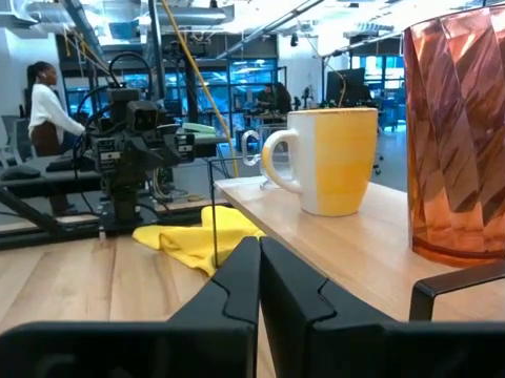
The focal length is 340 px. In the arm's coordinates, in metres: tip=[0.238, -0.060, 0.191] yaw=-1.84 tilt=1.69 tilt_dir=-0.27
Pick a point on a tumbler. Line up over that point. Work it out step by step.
Tumbler: at (475, 138)
Going straight down, the gripper lands: below the picture
Offset right in the picture ~ 0.135 m
Offset up in the picture ~ 0.102 m
Picture right, in the arm's axes = (cos(yaw), sin(yaw)) = (cos(-1.84), sin(-1.84)) = (-0.266, -0.964)
Picture up, in the arm's axes = (-sin(yaw), cos(yaw)) = (0.964, -0.266)
Move = offset right * picture right + offset up * picture up = 0.135 * (-0.266, -0.964) + 0.102 * (0.964, -0.266) = (0.062, -0.157) m
New position = tip + move = (0.238, -0.060) + (0.062, -0.157) = (0.300, -0.217) m
Length of the move = sqrt(0.062**2 + (-0.157)**2) = 0.169 m
Lined up already (within 0.02 m)? 0.169 >= 0.02, so no
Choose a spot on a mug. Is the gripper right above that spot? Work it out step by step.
Mug: at (338, 158)
Going straight down, the gripper lands: below the picture
Offset right in the picture ~ 0.086 m
Offset up in the picture ~ 0.205 m
Picture right, in the arm's axes = (cos(yaw), sin(yaw)) = (cos(-1.84), sin(-1.84)) = (-0.266, -0.964)
Picture up, in the arm's axes = (-sin(yaw), cos(yaw)) = (0.964, -0.266)
Move = offset right * picture right + offset up * picture up = 0.086 * (-0.266, -0.964) + 0.205 * (0.964, -0.266) = (0.175, -0.137) m
New position = tip + move = (0.238, -0.060) + (0.175, -0.137) = (0.413, -0.197) m
Length of the move = sqrt(0.175**2 + (-0.137)**2) = 0.222 m
Lined up (within 0.02 m)? 0.222 >= 0.02, so no
